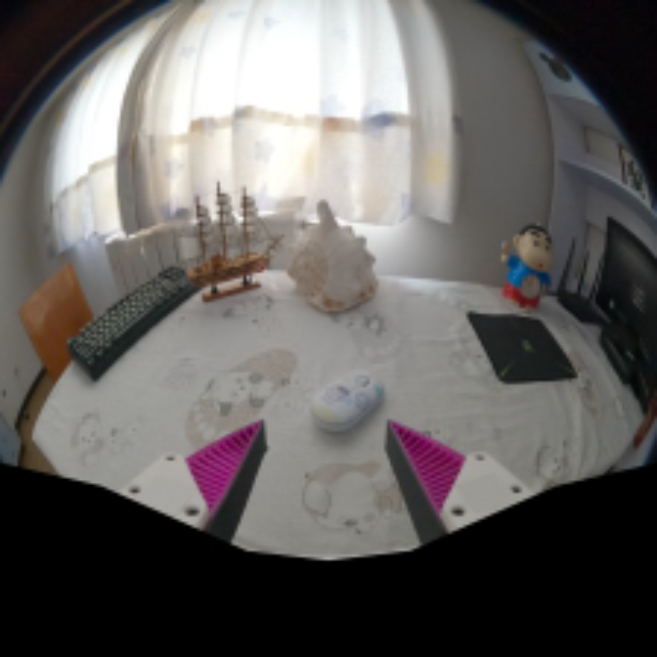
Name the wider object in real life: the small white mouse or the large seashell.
the large seashell
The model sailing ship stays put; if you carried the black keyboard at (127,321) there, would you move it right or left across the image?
right
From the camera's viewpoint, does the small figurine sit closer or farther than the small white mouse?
farther
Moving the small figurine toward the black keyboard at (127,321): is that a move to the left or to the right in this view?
left
